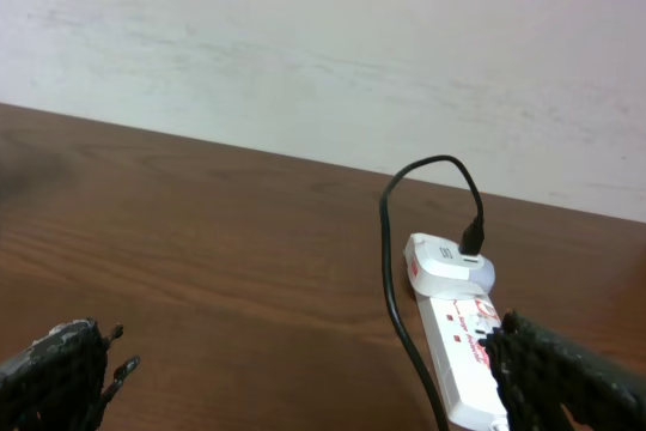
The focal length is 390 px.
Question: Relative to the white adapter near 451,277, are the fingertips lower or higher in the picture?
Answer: lower

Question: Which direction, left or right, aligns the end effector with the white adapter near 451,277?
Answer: right

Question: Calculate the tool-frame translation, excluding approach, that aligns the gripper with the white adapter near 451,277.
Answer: right 14.0 cm and down 12.3 cm

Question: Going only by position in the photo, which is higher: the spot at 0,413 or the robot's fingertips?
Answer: the robot's fingertips

